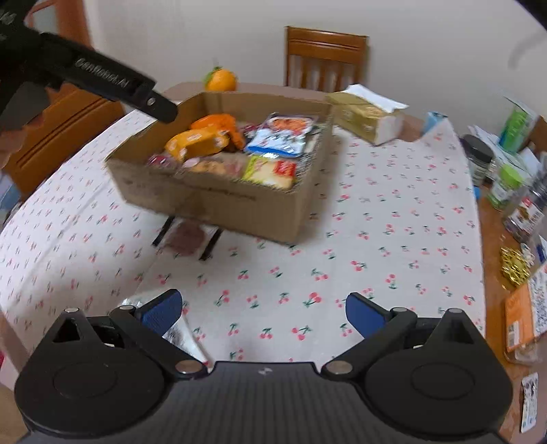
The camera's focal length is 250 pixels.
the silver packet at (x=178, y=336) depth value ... 20.9 cm
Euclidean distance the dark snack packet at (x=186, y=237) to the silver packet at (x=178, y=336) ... 12.0 cm
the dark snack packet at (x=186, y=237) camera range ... 28.9 cm
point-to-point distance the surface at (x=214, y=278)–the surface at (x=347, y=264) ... 14.1 cm
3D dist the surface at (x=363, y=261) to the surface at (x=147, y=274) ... 23.9 cm
